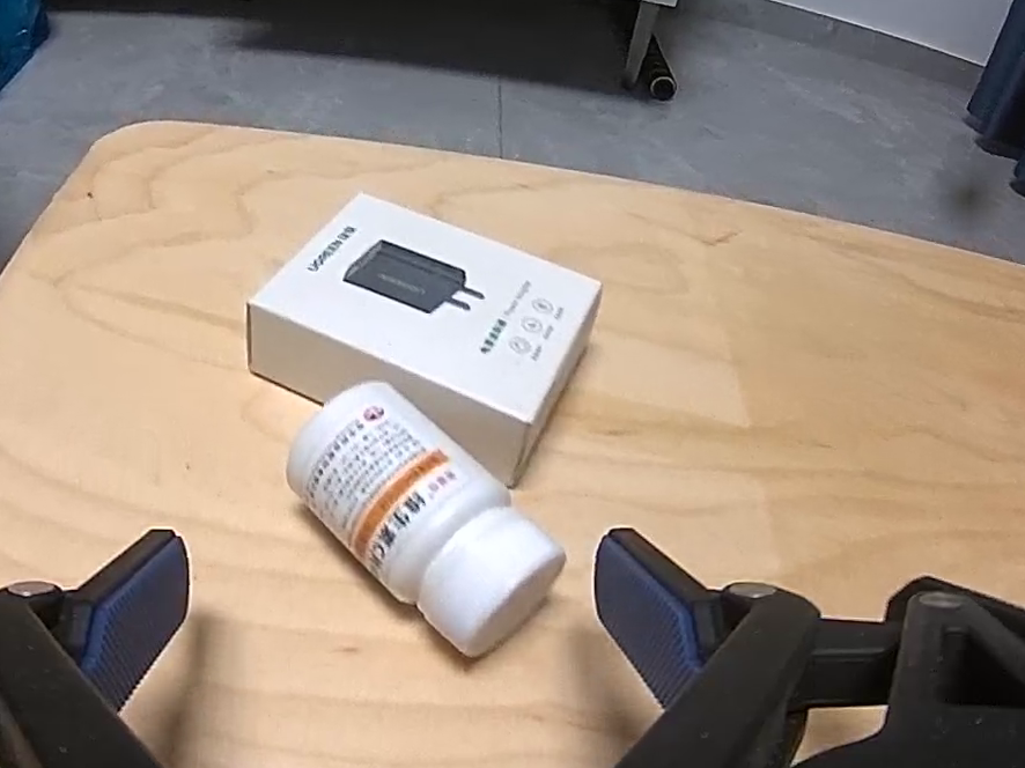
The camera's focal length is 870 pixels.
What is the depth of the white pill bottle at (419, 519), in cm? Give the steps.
True span ≈ 3.0 cm
Opposite edges: (370, 571), (474, 462)
Span in the image = sqrt((474 - 370)^2 + (571 - 462)^2) = 151 px
Distance = focal length * true span / span in the image = 870 * 3.0 / 151 = 17.3 cm
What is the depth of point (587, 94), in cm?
116.9
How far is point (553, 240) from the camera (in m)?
0.279
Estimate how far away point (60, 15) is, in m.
1.214
